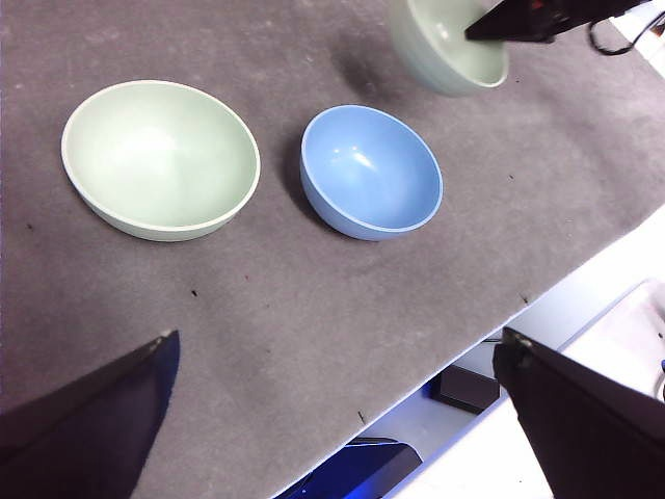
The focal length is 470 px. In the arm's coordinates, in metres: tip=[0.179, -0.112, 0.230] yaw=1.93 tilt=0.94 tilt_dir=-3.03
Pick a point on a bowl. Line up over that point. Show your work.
Bowl: at (160, 158)
Spot straight below the gripper: (232, 458)
Error right in the image ≈ -0.087 m
Error up in the image ≈ 0.231 m
Image right, in the arm's axes = (cos(yaw), sin(yaw)) = (cos(1.93), sin(1.93)) = (-0.352, 0.936)
Image up, in the arm's axes = (-sin(yaw), cos(yaw)) = (-0.936, -0.352)
Move = error right × image right + error up × image up = -0.087 × (-0.352, 0.936) + 0.231 × (-0.936, -0.352) = (-0.186, -0.163) m
Target = tip + move = (0.179, -0.112) + (-0.186, -0.163) = (-0.007, -0.275) m
Length of the move = √((-0.186)² + (-0.163)²) = 0.247 m
Lined up before the move (within 0.02 m)? 0.247 ≥ 0.02, so no
